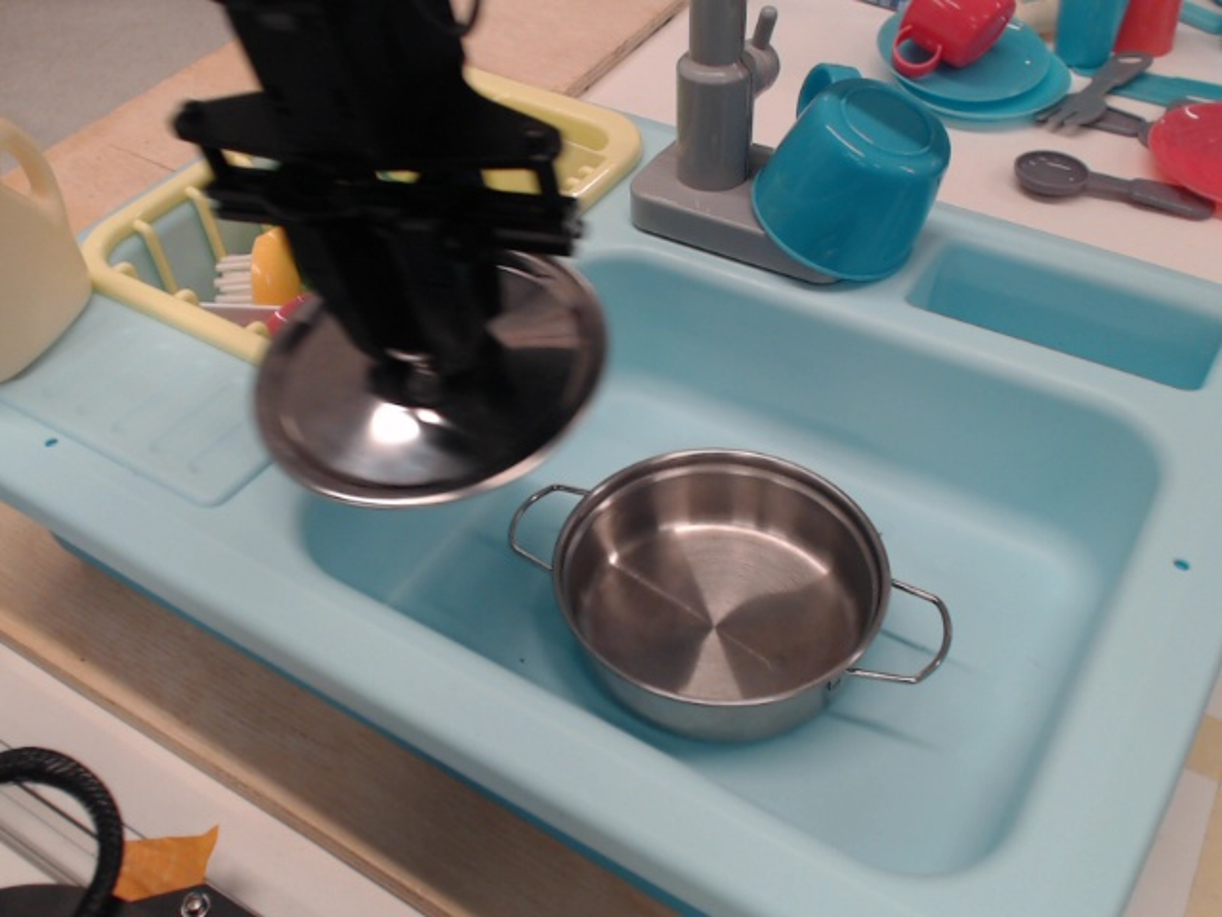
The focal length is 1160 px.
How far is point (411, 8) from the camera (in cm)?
26.0
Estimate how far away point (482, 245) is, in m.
0.280
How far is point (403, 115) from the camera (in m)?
0.263
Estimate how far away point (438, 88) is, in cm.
27.6
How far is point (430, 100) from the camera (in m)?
0.273
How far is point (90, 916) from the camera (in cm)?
26.1
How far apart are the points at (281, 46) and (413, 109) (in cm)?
3.3
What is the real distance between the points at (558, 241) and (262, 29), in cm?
7.7
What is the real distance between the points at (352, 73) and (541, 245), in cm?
5.7
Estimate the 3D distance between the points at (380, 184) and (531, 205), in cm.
4.2
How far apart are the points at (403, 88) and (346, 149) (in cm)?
1.9
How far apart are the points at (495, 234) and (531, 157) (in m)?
0.028
